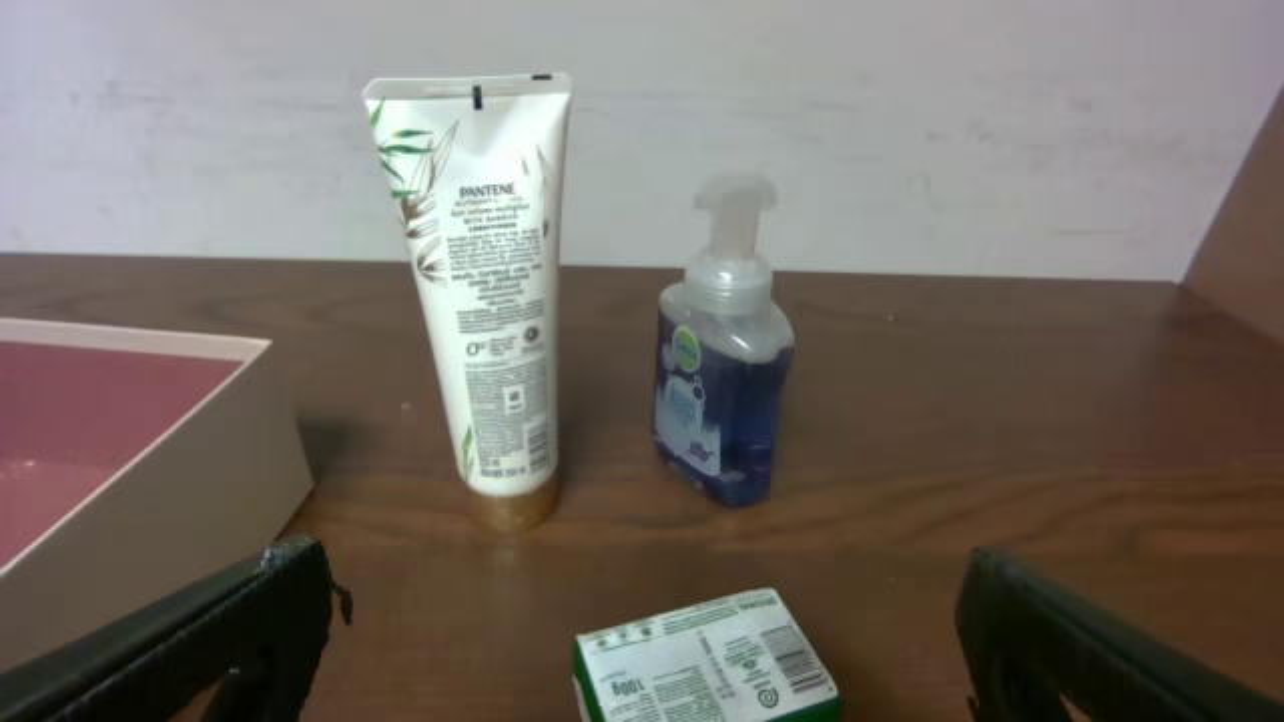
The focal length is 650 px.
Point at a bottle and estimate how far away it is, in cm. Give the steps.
Location: (725, 347)
Edges: (659, 334), (793, 344)
Size in the image = √((793 − 659)² + (344 − 334)²) = 134 px
True size ≈ 6.9 cm
Depth = focal length × true size / size in the image = 650 × 6.9 / 134 = 33.5 cm
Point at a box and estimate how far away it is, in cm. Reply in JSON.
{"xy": [157, 482], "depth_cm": 23.7}
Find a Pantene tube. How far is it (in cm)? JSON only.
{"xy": [470, 131], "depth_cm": 24.3}
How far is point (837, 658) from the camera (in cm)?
27.4
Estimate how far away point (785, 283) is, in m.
0.597
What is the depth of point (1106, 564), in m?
0.323
